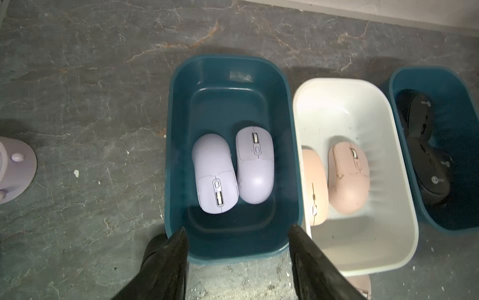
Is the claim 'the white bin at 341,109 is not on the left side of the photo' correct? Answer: yes
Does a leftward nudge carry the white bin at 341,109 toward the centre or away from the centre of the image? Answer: toward the centre
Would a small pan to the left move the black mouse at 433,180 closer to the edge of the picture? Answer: yes
